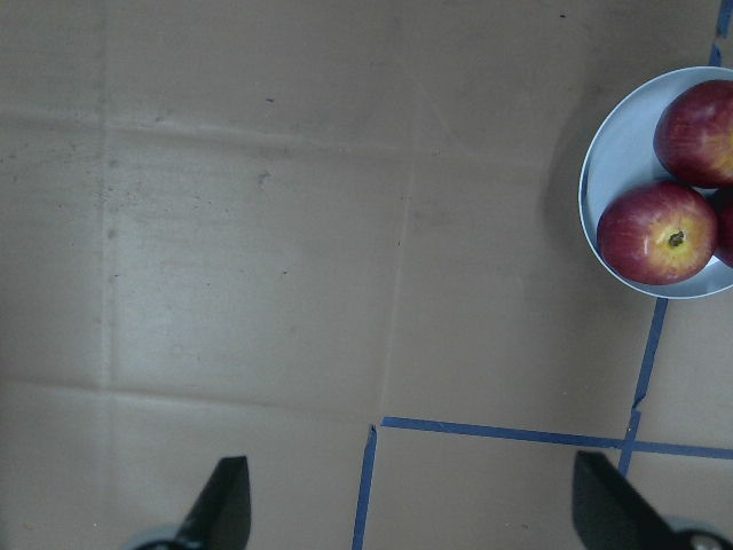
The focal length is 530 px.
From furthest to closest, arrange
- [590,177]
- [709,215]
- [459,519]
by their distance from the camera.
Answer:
[459,519] > [590,177] > [709,215]

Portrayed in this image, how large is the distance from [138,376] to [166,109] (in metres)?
0.23

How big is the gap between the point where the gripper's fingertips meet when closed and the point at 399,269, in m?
0.30

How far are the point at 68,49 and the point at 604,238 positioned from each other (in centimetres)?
44.7

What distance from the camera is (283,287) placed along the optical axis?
456 mm

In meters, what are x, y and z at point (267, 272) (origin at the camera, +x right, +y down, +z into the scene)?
(-0.091, 0.001, 0.453)

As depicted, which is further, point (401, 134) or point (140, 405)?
point (140, 405)

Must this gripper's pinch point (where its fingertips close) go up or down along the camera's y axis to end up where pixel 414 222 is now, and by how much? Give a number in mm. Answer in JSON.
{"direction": "up", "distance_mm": 101}

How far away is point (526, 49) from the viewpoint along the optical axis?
16.46 inches

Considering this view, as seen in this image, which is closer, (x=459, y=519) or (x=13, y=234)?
(x=13, y=234)

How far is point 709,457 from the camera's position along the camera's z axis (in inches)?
19.40

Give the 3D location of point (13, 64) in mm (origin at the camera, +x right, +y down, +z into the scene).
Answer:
(-286, -164, 417)

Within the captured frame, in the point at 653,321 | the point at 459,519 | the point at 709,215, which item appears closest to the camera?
the point at 709,215

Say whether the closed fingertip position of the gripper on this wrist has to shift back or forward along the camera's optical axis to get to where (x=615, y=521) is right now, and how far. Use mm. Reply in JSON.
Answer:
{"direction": "back", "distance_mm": 40}

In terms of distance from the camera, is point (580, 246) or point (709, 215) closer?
point (709, 215)

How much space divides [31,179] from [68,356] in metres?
0.16

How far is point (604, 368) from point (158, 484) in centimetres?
42.3

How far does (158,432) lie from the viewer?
1.586 feet

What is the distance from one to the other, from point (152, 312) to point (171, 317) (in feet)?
0.05

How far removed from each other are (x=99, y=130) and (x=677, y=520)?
0.63m

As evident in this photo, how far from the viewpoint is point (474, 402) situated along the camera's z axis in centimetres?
47.9

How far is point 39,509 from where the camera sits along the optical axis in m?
0.50

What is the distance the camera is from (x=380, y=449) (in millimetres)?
488

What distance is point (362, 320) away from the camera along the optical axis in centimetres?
46.3

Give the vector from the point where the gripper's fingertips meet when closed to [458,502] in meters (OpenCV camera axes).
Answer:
(0.070, 0.158, 0.340)

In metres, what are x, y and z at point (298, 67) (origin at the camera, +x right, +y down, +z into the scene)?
(-0.060, -0.162, 0.420)

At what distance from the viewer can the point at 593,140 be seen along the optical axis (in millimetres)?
412
